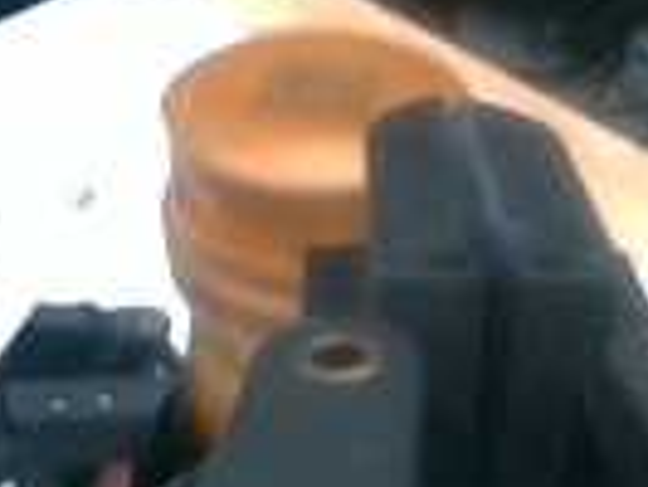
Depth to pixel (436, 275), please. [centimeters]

7.7 centimeters, roughly.

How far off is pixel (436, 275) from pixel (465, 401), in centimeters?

approx 1.0 centimeters

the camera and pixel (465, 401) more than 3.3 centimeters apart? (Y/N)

Y.

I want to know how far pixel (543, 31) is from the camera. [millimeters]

About 1663 millimeters.

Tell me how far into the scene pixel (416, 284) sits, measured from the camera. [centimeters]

The camera is 7.7 centimeters from pixel (416, 284).

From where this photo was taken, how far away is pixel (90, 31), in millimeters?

Its depth is about 571 millimeters.

